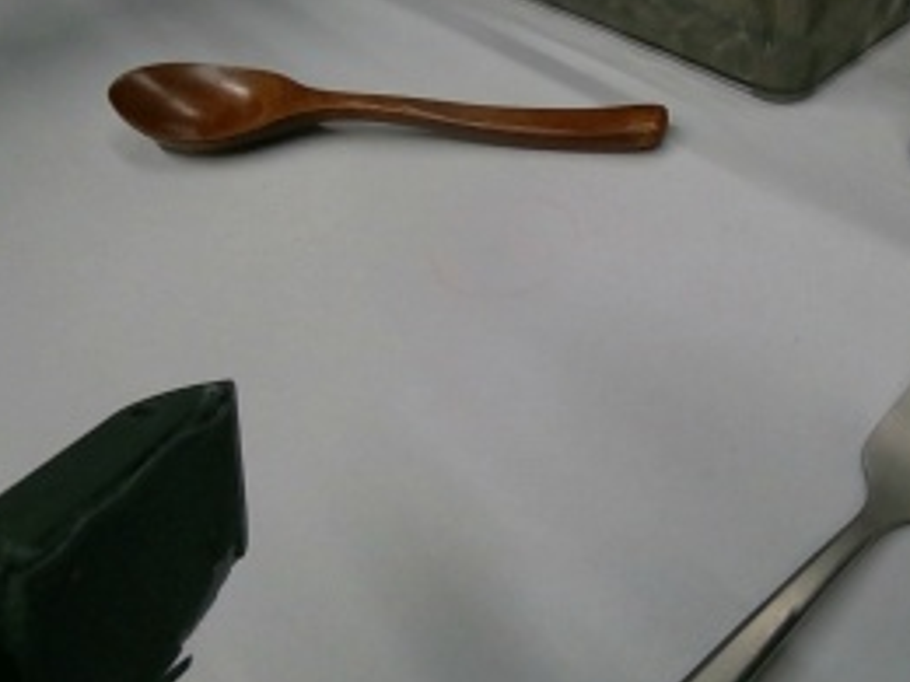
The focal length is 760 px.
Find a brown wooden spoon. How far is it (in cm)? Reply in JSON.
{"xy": [201, 106], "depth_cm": 23.9}
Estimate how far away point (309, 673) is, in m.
0.134
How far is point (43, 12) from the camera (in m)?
0.351
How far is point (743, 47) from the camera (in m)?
0.217
